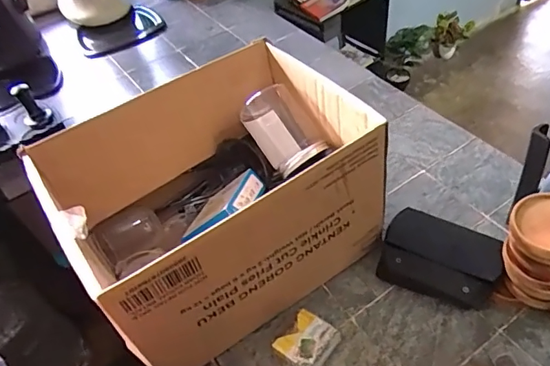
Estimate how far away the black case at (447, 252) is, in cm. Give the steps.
Opposite edges: (384, 238), (501, 278)
Actual span ~ 19.3 cm
Span in the image = sqrt((501 - 384)**2 + (278 - 238)**2) = 124 px
Focal length ~ 480 px
Depth = focal length * actual span / span in the image = 480 * 19.3 / 124 = 74.7 cm
